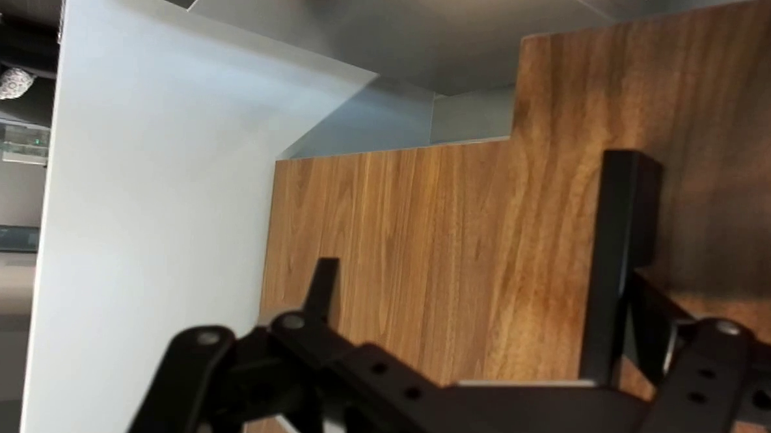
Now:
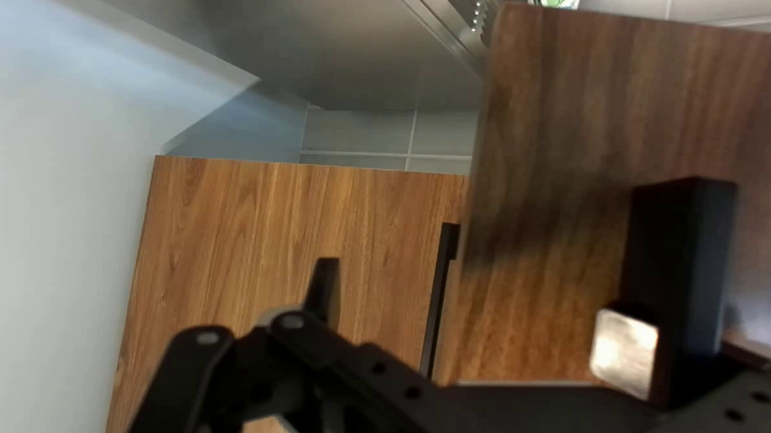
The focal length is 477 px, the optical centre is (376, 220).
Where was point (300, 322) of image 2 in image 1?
on the gripper
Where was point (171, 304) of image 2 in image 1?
[289, 306]
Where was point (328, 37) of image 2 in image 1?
[414, 6]
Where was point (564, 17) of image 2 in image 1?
moved
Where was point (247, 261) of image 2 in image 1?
[347, 260]
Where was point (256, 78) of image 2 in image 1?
[373, 74]
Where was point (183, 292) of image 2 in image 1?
[297, 294]
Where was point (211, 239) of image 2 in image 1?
[318, 239]
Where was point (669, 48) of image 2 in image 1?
moved
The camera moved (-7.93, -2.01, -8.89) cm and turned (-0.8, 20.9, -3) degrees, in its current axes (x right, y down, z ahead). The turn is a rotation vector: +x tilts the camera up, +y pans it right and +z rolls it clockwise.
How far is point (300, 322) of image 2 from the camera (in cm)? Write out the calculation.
Match in image 1: it moves with the camera, so can't triangulate
Estimated depth: about 11.5 cm
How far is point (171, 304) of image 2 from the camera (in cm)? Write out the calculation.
Match in image 1: (289, 306)
Lens distortion: small
Without the rotation = (289, 306) rotated by (0.8, -20.9, 3) degrees = (82, 301)
Disparity in x = 82 - 171 = -89 px
Pixels from centre = 82 - 376 = -294 px
Depth = (focal length * move right - pixels from centre * move ahead) / disparity = (477 * (-7.93) - (-294) * (-8.89)) / (-89) = (-3782.61 - 2613.66) / (-89) = -6396.27 / (-89) = 71.9 cm
